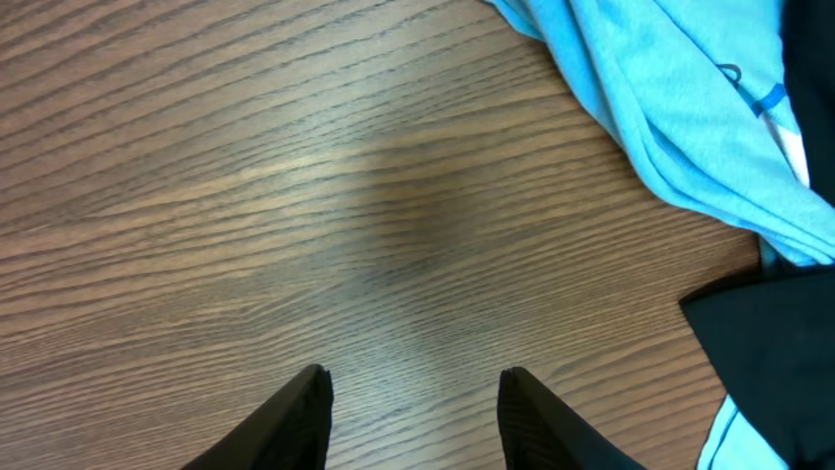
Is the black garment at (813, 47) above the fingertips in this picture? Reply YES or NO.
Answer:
YES
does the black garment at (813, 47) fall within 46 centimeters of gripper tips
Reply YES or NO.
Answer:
YES
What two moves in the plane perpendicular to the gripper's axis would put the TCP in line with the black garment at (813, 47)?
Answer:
right by 19.3 centimeters; up by 6.8 centimeters
